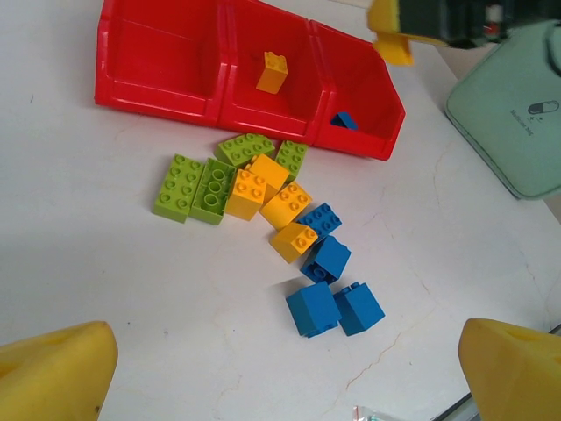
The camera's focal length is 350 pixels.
- Which edge should a side-to-side scan start from, left or right, if the lime green lego at (172, 205) is meant to come after the small yellow lego at (275, 72)?
- right
- If the longer blue lego at (326, 262) were mistakenly moved to exactly where the lime green lego at (172, 205) is, would it shift to the left or right?
- left
- Reading the image from its top edge downward, does the small yellow lego at (275, 72) come after the longer blue lego at (326, 262)?
- no
